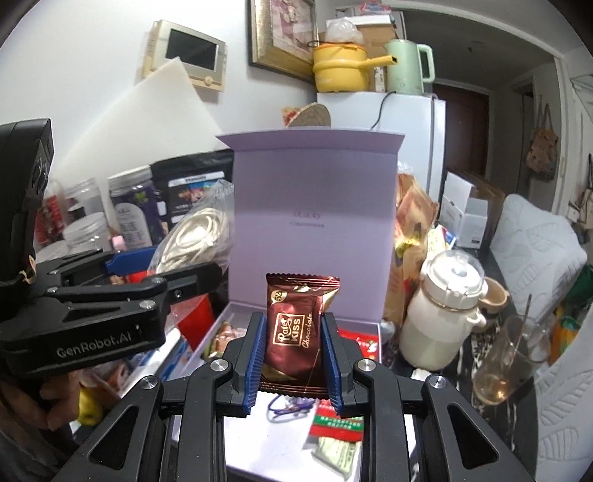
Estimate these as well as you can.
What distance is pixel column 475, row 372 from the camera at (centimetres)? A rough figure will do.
24 cm.
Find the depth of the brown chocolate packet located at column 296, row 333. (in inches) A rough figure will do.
4 in.
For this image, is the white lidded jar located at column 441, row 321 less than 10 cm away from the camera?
Nope.
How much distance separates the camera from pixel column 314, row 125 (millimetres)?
563 mm.
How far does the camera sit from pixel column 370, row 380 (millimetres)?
65 mm.
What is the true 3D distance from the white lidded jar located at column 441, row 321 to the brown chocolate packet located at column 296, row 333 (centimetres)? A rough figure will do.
21 cm.
